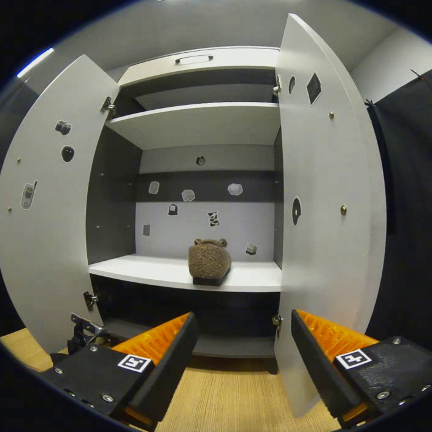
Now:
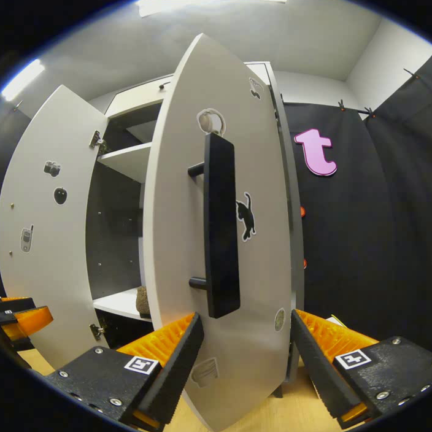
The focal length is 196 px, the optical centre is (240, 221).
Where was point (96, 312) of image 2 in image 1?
[91, 278]
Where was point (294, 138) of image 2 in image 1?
hidden
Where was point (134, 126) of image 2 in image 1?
[142, 95]
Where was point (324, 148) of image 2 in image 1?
hidden
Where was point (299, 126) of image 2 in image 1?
hidden
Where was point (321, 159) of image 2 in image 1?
hidden
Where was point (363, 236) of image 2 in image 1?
hidden
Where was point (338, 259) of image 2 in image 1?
hidden
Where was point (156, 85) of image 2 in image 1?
[172, 59]
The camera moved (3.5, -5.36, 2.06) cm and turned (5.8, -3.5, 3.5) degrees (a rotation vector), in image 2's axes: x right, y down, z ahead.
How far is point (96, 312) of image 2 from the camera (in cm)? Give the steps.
Match in image 1: (91, 278)
Lens distortion: too large to triangulate
Depth by eye: about 38.3 cm
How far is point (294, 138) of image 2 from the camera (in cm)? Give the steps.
Match in image 1: hidden, so can't triangulate
Depth by eye: about 87.9 cm
